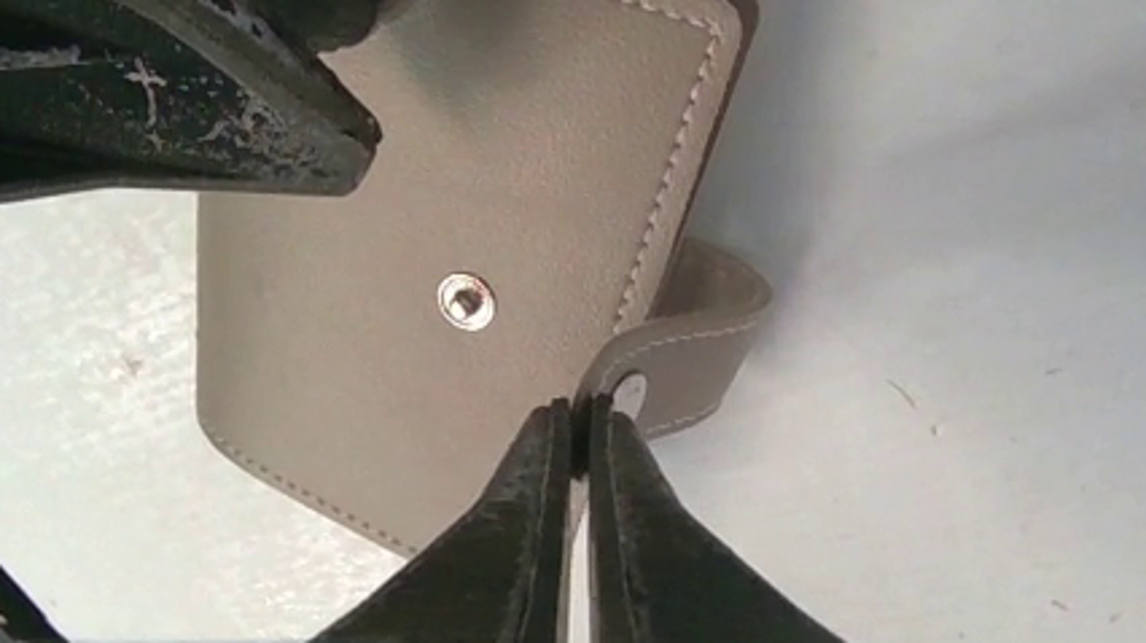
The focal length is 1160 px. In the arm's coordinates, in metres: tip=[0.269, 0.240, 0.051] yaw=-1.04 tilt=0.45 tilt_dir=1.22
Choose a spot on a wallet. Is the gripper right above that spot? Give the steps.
Wallet: at (482, 289)
Where the gripper would land: (613, 356)
Error right in the picture ≈ -0.020 m
Error up in the picture ≈ 0.007 m
Picture right, in the arm's axes = (cos(yaw), sin(yaw)) = (cos(-1.04), sin(-1.04)) = (0.506, -0.862)
Picture up, in the arm's axes = (-sin(yaw), cos(yaw)) = (0.862, 0.506)
Move = error right × picture right + error up × picture up = -0.020 × (0.506, -0.862) + 0.007 × (0.862, 0.506) = (-0.004, 0.021) m
Target = tip + move = (0.269, 0.240) + (-0.004, 0.021) = (0.265, 0.261) m
Length of the move = √((-0.004)² + 0.021²) = 0.021 m
Lined up (within 0.02 m)? 0.021 ≥ 0.02, so no
